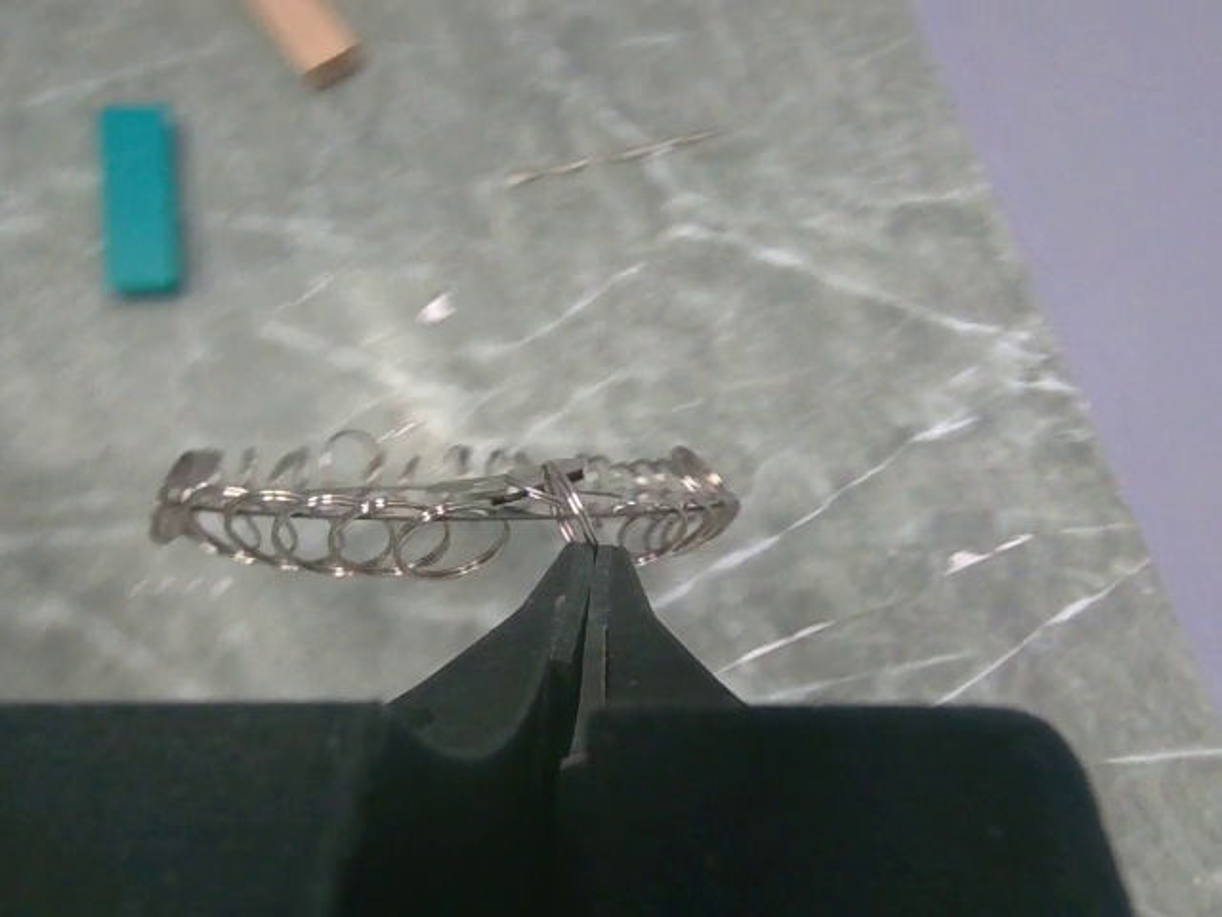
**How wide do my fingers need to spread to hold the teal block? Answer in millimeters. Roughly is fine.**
28 mm

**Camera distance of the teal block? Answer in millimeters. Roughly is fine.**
325 mm

